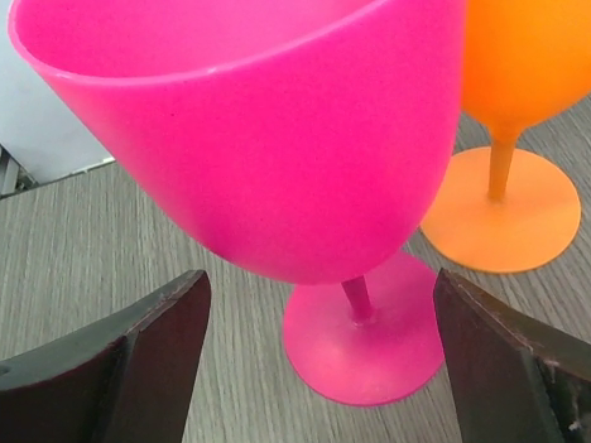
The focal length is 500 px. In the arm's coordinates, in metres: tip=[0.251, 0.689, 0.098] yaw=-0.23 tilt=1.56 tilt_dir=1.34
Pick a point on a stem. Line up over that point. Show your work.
Stem: at (364, 306)
Where the gripper would land: (351, 373)
Offset right in the image ≈ 0.009 m
Offset up in the image ≈ 0.020 m
Image right, in the arm's axes = (cos(yaw), sin(yaw)) = (cos(-0.23), sin(-0.23)) = (0.974, -0.228)
Image up, in the arm's axes = (-sin(yaw), cos(yaw)) = (0.228, 0.974)
Move = offset right · image right + offset up · image up = 0.009 · (0.974, -0.228) + 0.020 · (0.228, 0.974) = (0.013, 0.017) m
Goal = tip + move = (0.251, 0.689) + (0.013, 0.017) = (0.264, 0.706) m
Distance to move = √(0.013² + 0.017²) = 0.021 m
Lined up before the move (within 0.02 m)? 0.021 ≥ 0.02, so no
